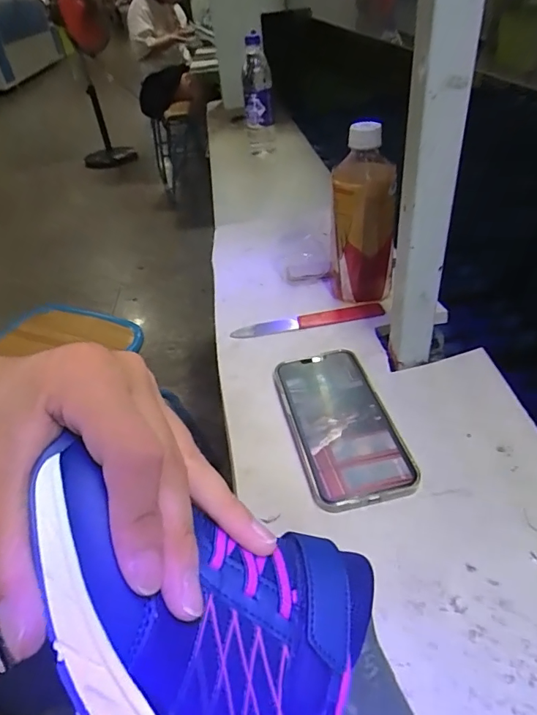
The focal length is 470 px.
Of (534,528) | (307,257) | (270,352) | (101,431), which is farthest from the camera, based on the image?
(307,257)

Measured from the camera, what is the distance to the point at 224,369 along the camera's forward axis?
0.475 meters

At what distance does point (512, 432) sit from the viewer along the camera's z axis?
0.380 meters

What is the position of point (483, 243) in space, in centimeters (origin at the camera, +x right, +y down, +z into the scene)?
(35.9, -19.0, 78.5)

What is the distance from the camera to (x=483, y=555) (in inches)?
12.23

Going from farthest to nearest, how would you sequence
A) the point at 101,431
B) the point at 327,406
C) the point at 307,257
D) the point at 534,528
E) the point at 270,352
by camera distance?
the point at 307,257
the point at 270,352
the point at 327,406
the point at 534,528
the point at 101,431

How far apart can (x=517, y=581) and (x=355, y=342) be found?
25.7 cm

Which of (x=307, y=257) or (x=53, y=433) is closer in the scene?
(x=53, y=433)

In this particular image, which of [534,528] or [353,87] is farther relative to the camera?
[353,87]

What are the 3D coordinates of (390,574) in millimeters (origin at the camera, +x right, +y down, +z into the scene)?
(79, 141, 305)

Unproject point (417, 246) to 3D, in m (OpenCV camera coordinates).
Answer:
(0.118, -0.088, 0.373)

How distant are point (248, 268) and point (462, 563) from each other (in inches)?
17.13

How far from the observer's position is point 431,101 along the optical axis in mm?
304

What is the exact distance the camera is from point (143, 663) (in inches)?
6.46

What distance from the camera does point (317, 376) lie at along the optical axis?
0.439 meters

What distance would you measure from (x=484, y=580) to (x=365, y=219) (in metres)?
0.339

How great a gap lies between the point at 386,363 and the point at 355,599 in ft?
0.922

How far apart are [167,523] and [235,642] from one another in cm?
5.6

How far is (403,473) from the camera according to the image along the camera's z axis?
35.3cm

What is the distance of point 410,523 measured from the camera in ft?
1.090

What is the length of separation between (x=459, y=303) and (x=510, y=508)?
0.381 metres

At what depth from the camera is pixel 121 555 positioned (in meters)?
0.161

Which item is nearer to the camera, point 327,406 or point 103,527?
point 103,527
